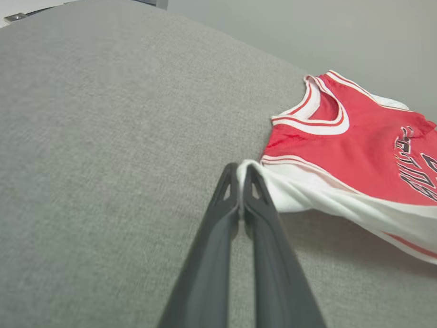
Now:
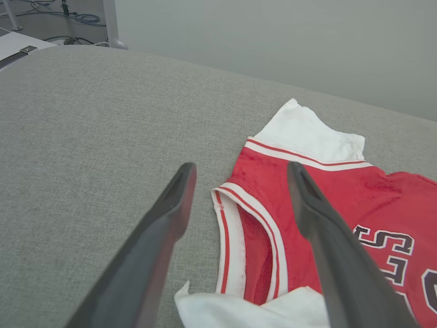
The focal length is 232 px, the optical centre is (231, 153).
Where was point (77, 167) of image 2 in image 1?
[136, 110]
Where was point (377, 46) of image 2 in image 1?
[428, 68]
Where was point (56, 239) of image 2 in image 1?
[109, 180]
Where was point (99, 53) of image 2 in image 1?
[158, 12]
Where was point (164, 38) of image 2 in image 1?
[213, 19]
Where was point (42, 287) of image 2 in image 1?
[89, 231]
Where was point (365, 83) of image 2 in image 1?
[406, 104]
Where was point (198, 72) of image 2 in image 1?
[257, 52]
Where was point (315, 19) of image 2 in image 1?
[372, 29]
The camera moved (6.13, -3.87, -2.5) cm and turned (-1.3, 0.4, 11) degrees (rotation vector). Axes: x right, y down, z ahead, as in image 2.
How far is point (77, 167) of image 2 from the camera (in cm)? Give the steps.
Same point in image 1: (136, 110)
Lens distortion: small
Corrected for the turn = (136, 110) rotated by (1.3, -0.4, -11) degrees = (127, 124)
Disparity in x = 127 - 77 = 50 px
Pixels from centre = 127 - 231 = -104 px
Depth = (focal length · move right - pixels from centre · move ahead) / disparity = (232 · 6.13 - (-104) · (-2.5)) / 50 = (1422.16 - 260) / 50 = 1162.16 / 50 = 23.2 cm
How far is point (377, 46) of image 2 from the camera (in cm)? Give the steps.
Same point in image 1: (428, 68)
Lens distortion: too large to triangulate
Depth ≈ 57.8 cm
